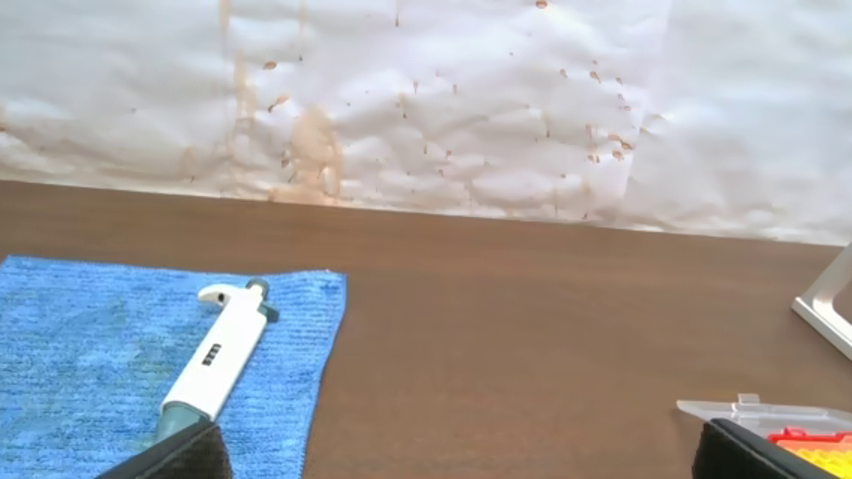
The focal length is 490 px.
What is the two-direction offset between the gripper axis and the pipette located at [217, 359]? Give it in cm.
16.4 to the left; 11.9 down
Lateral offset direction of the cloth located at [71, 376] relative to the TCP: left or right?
left
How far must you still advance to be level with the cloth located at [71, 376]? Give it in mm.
166
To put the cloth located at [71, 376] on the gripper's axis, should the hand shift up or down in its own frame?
down
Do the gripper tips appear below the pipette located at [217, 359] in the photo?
yes
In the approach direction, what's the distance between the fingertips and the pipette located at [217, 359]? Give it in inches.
7.0
